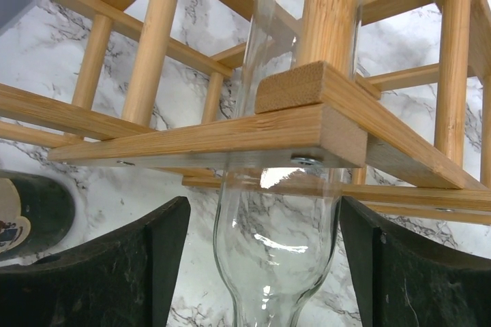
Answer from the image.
How far ahead along the tool axis is the bottle at (30,207) from the TCP (cm)?
=> 3.9
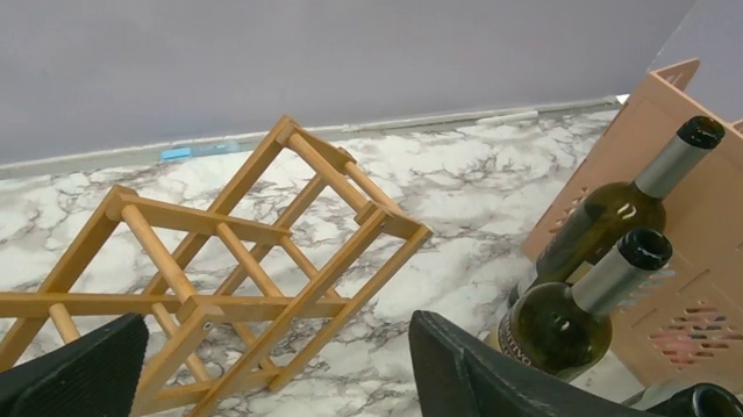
How far ahead along the tool axis is the wine bottle at (620,207) from the TCP (cm)?
=> 24.5
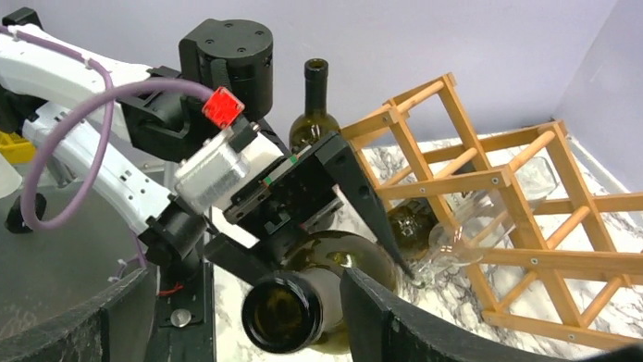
How far ahead along the tool axis is the wooden wine rack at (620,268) from the TCP (cm)?
=> 12.6
